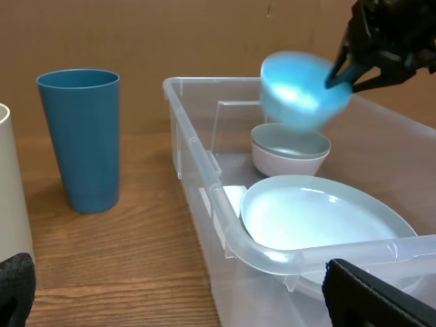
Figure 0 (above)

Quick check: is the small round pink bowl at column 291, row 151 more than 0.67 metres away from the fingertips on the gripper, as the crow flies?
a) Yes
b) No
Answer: b
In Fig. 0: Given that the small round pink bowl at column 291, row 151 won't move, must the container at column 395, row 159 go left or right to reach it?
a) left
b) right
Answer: a
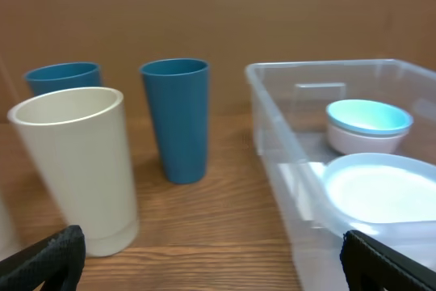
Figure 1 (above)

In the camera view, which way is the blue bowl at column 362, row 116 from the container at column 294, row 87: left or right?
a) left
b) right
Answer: b
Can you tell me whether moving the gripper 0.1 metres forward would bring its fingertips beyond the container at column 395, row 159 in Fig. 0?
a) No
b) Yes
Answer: a
